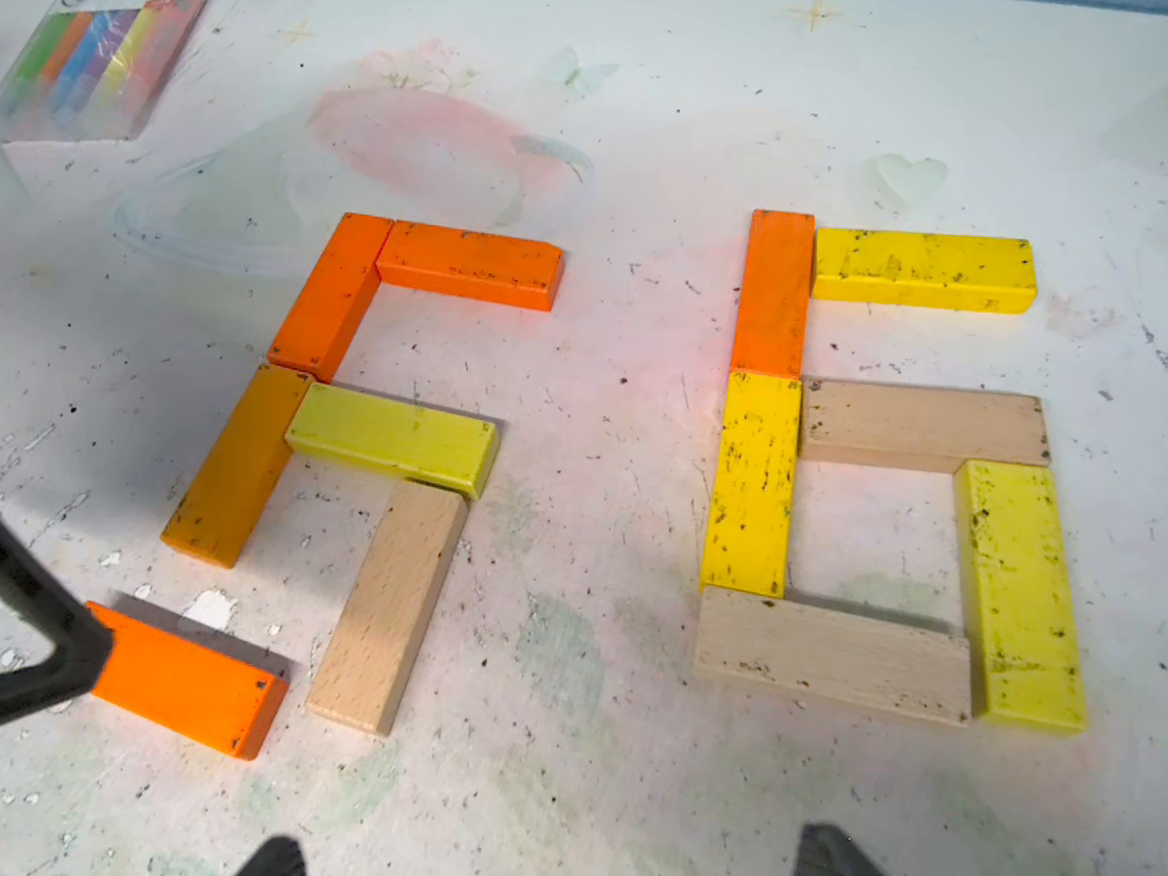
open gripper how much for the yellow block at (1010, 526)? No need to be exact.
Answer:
About 0.03 m
